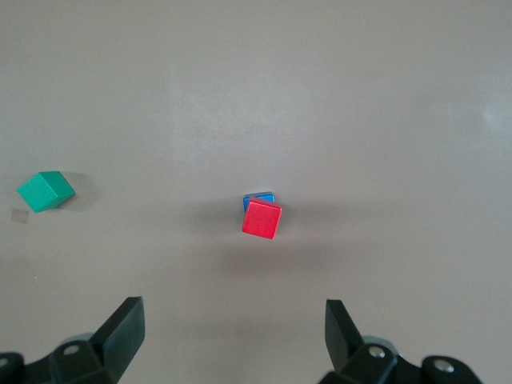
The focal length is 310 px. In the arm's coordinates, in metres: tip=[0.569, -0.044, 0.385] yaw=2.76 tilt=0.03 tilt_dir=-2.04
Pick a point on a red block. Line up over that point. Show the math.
Red block: pixel (264, 214)
Going straight down, the gripper lands at: (248, 217)
Gap right in the image ≈ 0.023 m
Gap up in the image ≈ 0.004 m
Image right, in the arm's axes = (cos(yaw), sin(yaw)) = (cos(2.76), sin(2.76)) = (-0.928, 0.372)
Image up, in the arm's axes = (-sin(yaw), cos(yaw)) = (-0.372, -0.928)
Move = gap right × image right + gap up × image up = 0.023 × (-0.928, 0.372) + 0.004 × (-0.372, -0.928) = (-0.023, 0.005) m
Goal = tip + move = (0.569, -0.044) + (-0.023, 0.005) = (0.546, -0.039) m
Length of the move = √((-0.023)² + 0.005²) = 0.024 m
Lined up before the move (within 0.02 m)? 0.024 ≥ 0.02, so no
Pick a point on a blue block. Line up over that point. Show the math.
Blue block: pixel (267, 196)
Going straight down, the gripper lands at: (248, 217)
Gap right in the image ≈ 0.030 m
Gap up in the image ≈ 0.025 m
Image right, in the arm's axes = (cos(yaw), sin(yaw)) = (cos(2.76), sin(2.76)) = (-0.928, 0.372)
Image up, in the arm's axes = (-sin(yaw), cos(yaw)) = (-0.372, -0.928)
Move = gap right × image right + gap up × image up = 0.030 × (-0.928, 0.372) + 0.025 × (-0.372, -0.928) = (-0.037, -0.012) m
Goal = tip + move = (0.569, -0.044) + (-0.037, -0.012) = (0.532, -0.056) m
Length of the move = √((-0.037)² + (-0.012)²) = 0.039 m
Lined up before the move (within 0.02 m)? 0.039 ≥ 0.02, so no
